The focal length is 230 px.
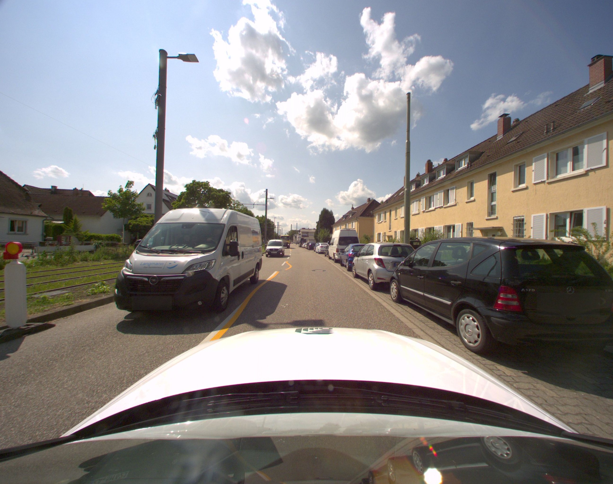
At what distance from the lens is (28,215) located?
76.9ft

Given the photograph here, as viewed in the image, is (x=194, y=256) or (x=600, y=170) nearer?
(x=194, y=256)

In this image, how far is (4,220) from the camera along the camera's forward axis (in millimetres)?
21975

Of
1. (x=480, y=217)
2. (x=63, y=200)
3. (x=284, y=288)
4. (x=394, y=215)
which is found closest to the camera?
(x=284, y=288)

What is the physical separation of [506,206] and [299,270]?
12437mm

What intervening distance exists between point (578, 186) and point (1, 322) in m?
18.2

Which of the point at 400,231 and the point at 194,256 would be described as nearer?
the point at 194,256

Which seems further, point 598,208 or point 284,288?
point 598,208

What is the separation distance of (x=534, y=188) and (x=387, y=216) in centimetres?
1949

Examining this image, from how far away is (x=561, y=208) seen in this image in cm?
1047

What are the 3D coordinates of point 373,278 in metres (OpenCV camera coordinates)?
(1.93, 1.15, 7.01)

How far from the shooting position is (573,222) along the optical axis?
10.5 m

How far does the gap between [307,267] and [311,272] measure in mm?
2301

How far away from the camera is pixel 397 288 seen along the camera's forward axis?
5.54 m

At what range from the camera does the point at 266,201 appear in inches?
1483

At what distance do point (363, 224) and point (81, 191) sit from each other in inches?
2329

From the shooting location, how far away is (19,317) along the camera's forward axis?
435 centimetres

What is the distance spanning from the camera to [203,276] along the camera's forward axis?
4788 millimetres

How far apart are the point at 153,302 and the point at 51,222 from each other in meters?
37.0

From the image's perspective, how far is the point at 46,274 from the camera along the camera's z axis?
32.4 feet

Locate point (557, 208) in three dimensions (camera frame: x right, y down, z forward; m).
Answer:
(11.42, -1.47, 10.61)

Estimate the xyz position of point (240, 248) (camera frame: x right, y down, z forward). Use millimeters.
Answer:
(-1794, 203, 5883)

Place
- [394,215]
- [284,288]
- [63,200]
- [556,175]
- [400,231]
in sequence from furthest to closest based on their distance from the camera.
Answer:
[63,200], [394,215], [400,231], [556,175], [284,288]
